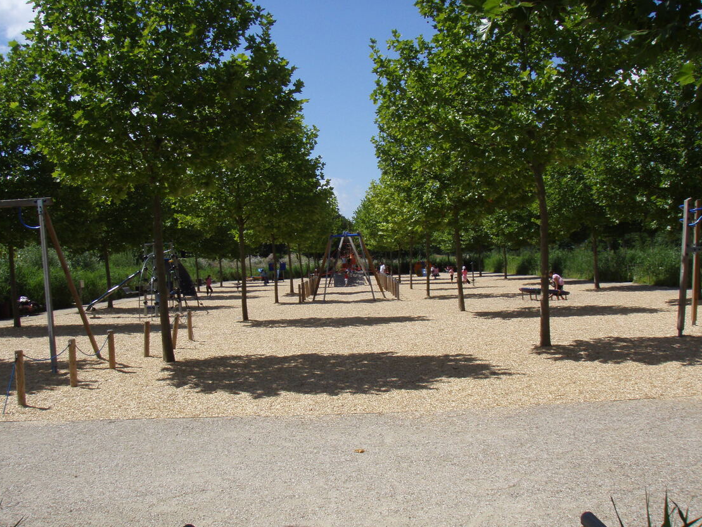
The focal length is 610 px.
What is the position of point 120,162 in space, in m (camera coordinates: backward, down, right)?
(-9.98, -1.65, -3.78)

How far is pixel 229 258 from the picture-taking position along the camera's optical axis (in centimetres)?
4404

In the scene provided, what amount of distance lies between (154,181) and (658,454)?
8.34m

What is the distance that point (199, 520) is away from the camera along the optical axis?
165 inches

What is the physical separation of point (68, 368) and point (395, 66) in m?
8.11

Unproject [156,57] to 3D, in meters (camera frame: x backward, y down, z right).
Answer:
(-9.28, -3.12, -2.95)

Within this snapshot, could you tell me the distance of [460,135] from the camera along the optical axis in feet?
33.6

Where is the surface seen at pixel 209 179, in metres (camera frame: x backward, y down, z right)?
(-10.46, -1.43, -2.42)

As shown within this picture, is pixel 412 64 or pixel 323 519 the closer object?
pixel 323 519

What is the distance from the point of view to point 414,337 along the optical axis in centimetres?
1338

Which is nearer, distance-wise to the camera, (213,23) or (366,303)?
(213,23)

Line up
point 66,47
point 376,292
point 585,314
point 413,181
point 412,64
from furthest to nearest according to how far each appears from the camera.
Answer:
point 376,292
point 413,181
point 585,314
point 412,64
point 66,47

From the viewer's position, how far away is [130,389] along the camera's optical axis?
28.9 feet

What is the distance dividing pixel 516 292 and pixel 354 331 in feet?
48.8

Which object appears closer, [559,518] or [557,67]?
[559,518]

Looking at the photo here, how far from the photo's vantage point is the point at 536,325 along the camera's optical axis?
14.5 metres

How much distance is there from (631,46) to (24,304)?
2488cm

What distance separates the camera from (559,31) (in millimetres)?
9855

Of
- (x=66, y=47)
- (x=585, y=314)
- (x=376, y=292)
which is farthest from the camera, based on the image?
(x=376, y=292)

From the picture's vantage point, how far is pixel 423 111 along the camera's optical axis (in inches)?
428

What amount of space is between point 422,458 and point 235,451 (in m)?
1.76

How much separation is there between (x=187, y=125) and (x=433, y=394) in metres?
5.91

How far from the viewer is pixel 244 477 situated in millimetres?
5011
